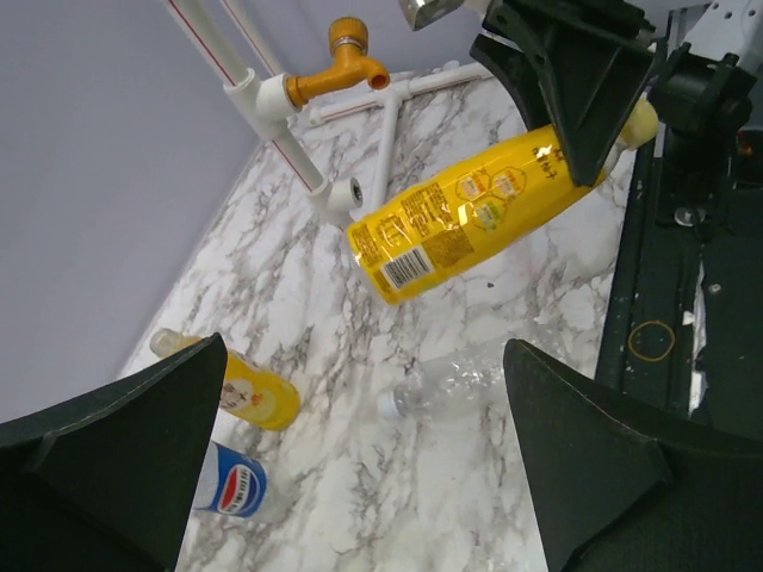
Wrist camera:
<question>What is the true length of the yellow bottle located at <457, 219>, not its size in pixels? Answer in cm.</question>
<answer>14.7</answer>
<question>Would the yellow bottle located at <457, 219> go between two walls 5 centimetres apart? True or false?</question>
<answer>False</answer>
<question>Give an estimate of the distance between the yellow bottle located at <457, 219> and the orange tap located at <353, 66>. Answer in cm.</question>
<answer>21.2</answer>
<question>Who is nearer to the camera, the yellow bottle located at <457, 219> or the orange tap located at <353, 66>?</question>
<answer>yellow bottle</answer>
